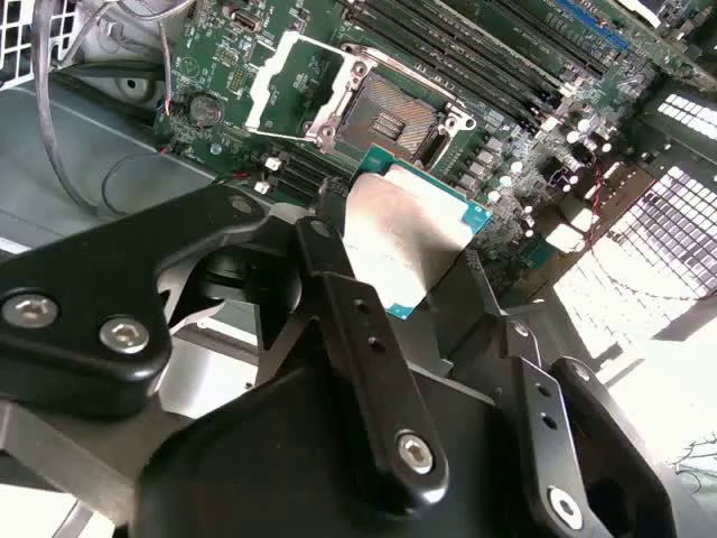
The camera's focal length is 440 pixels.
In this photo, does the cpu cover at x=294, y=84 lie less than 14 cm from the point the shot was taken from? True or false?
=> False.
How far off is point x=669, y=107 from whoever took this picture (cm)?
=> 27.6 cm.
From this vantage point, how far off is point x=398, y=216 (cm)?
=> 15.1 cm.
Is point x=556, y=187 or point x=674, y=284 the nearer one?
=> Point x=674, y=284.
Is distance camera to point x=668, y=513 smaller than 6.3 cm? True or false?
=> False.
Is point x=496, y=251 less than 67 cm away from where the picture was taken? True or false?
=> True.
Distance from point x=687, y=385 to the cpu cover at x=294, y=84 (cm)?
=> 29.9 cm.
